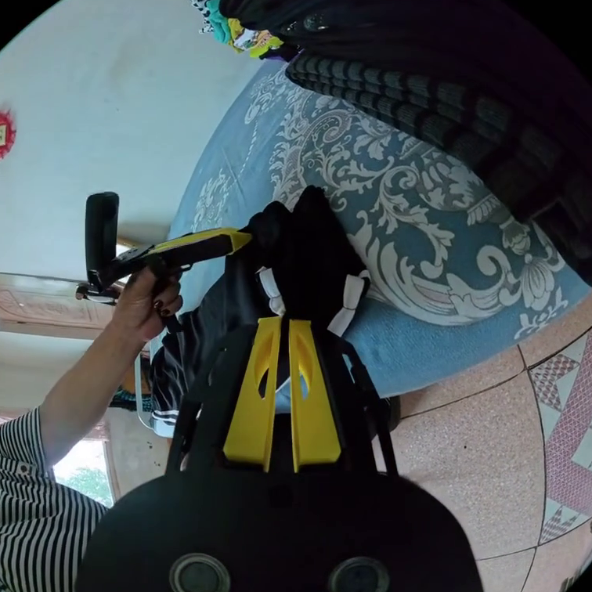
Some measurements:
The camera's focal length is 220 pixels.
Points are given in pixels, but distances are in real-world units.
Between pixel (462, 426) and pixel (411, 449), the distance is 21.1cm.
From the viewpoint of this photo, pixel (418, 211) is 15.9cm away.
The camera sees pixel (462, 426) at a depth of 51.4cm.
